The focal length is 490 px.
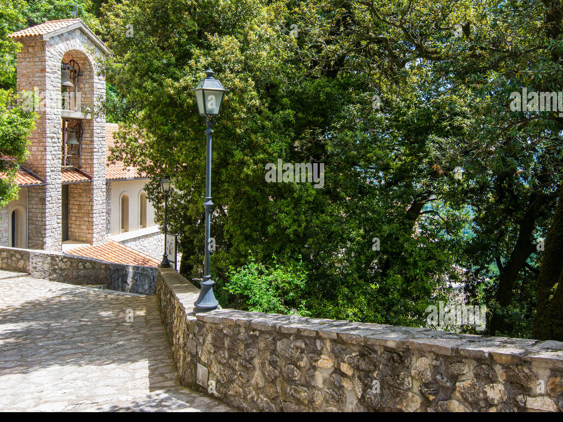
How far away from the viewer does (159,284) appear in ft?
45.8

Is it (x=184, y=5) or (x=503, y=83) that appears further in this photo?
(x=184, y=5)

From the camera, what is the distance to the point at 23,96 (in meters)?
15.7

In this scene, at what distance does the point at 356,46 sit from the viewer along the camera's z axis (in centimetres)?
1104

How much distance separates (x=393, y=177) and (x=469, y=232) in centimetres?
254

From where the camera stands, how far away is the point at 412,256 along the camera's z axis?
10198mm

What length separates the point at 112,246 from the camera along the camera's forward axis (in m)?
22.6

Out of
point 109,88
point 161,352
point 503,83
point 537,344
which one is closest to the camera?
point 537,344

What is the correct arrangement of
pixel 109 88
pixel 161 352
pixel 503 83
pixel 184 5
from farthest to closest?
1. pixel 109 88
2. pixel 184 5
3. pixel 161 352
4. pixel 503 83

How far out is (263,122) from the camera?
9872mm

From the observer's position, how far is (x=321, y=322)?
5.24 m

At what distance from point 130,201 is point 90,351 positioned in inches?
695

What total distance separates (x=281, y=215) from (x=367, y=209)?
1.90 meters

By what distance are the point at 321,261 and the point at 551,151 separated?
16.6ft

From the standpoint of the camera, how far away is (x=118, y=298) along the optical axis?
14.5 meters

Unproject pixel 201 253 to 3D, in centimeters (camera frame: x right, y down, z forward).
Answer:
(-202, 107, 1253)

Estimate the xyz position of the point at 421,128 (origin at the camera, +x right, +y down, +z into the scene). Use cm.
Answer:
(311, -184, 1081)

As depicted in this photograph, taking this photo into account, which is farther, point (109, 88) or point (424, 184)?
point (109, 88)

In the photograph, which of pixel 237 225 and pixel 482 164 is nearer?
pixel 482 164

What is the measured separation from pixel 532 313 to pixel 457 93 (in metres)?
5.98

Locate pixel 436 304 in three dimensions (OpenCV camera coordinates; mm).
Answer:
(3277, 1967, 10388)

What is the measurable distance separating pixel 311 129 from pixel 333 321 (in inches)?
248

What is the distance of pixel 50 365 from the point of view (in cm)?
822
